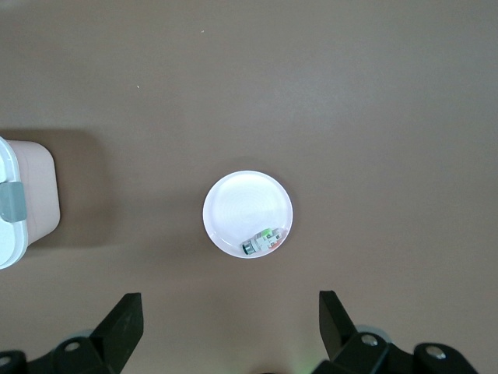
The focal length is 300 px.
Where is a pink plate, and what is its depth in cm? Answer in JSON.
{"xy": [237, 204], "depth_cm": 63.1}
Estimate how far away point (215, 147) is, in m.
0.617
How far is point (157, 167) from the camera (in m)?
0.627
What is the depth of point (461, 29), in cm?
56.9
